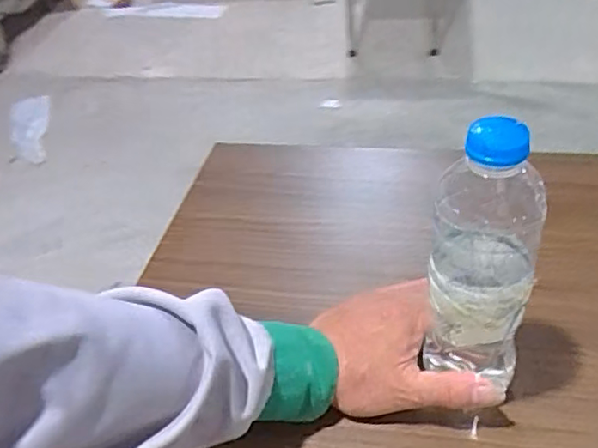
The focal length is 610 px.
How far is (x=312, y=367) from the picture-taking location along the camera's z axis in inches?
16.28

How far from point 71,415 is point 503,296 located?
0.246 m

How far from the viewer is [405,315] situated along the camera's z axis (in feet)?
1.444

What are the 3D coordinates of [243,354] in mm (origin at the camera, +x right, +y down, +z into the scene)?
(-34, 80, 370)

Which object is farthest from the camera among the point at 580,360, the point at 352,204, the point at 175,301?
the point at 352,204

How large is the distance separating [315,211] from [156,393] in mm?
315

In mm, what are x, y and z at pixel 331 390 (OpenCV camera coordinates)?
(22, 114, 418)

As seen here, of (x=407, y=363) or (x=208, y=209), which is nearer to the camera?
(x=407, y=363)

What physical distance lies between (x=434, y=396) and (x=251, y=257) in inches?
9.29

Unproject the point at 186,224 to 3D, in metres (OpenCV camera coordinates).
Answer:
(-0.114, 0.000, 0.618)

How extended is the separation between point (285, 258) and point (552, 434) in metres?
0.265

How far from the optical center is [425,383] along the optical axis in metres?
0.409

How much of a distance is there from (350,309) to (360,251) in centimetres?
11.1

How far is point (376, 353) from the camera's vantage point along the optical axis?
16.68 inches

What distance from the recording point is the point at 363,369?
0.420 m

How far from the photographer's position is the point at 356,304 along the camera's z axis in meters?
0.478

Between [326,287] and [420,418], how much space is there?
5.87 inches

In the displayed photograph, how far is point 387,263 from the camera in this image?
1.855ft

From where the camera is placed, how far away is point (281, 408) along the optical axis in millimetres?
406

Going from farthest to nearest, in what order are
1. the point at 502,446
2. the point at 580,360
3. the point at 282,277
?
the point at 282,277 > the point at 580,360 > the point at 502,446

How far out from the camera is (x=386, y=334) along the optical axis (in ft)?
1.418

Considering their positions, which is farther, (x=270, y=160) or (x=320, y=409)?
(x=270, y=160)
